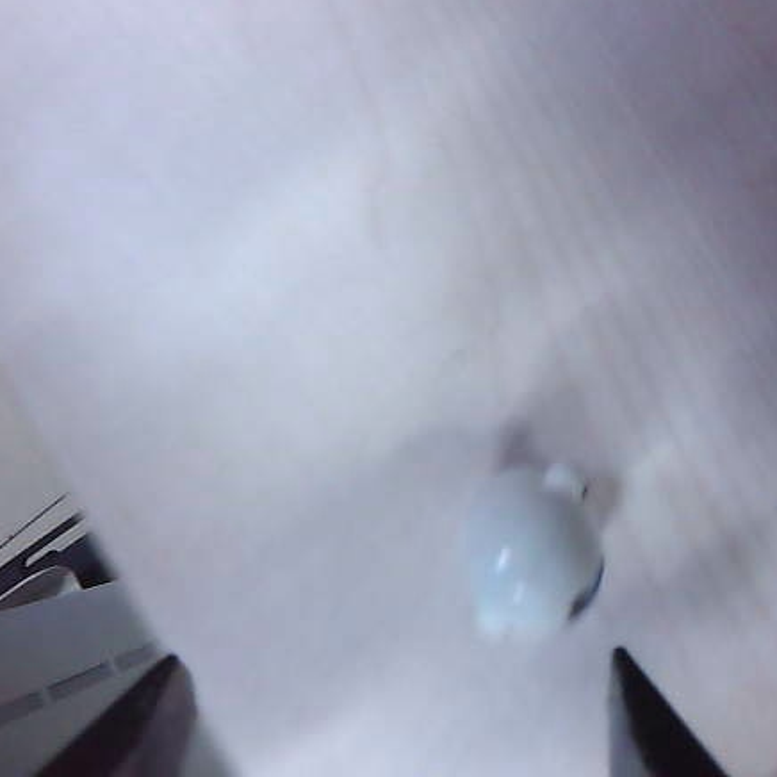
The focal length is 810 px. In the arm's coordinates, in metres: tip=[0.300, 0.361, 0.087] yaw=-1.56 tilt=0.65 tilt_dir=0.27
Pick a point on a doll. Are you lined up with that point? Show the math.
Doll: at (533, 549)
Spot straight below the gripper: (490, 575)
Error right in the picture ≈ 0.013 m
Error up in the picture ≈ 0.010 m
Picture right, in the arm's axes = (cos(yaw), sin(yaw)) = (cos(-1.56), sin(-1.56)) = (0.011, -1.000)
Picture up, in the arm's axes = (-sin(yaw), cos(yaw)) = (1.000, 0.011)
Move = error right × picture right + error up × picture up = 0.013 × (0.011, -1.000) + 0.010 × (1.000, 0.011) = (0.010, -0.013) m
New position = tip + move = (0.300, 0.361) + (0.010, -0.013) = (0.310, 0.348) m
Length of the move = √(0.010² + (-0.013)²) = 0.016 m
Lined up (within 0.02 m)? 0.016 < 0.02, so yes
